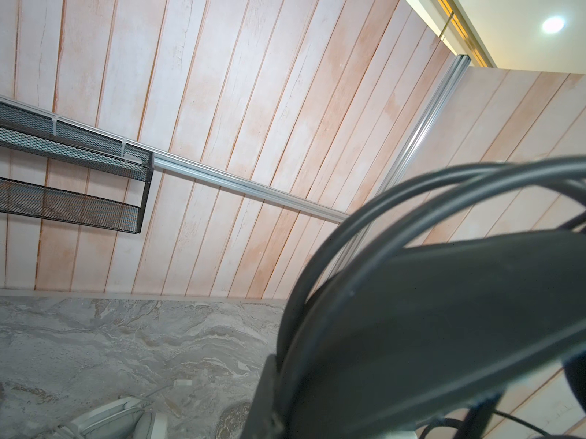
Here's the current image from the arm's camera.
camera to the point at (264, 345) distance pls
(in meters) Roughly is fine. about 0.72 meters
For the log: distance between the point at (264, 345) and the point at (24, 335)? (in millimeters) about 533 millimeters
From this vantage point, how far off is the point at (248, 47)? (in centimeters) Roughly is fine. about 56 centimeters
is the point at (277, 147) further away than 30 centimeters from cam yes
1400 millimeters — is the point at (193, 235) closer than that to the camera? yes
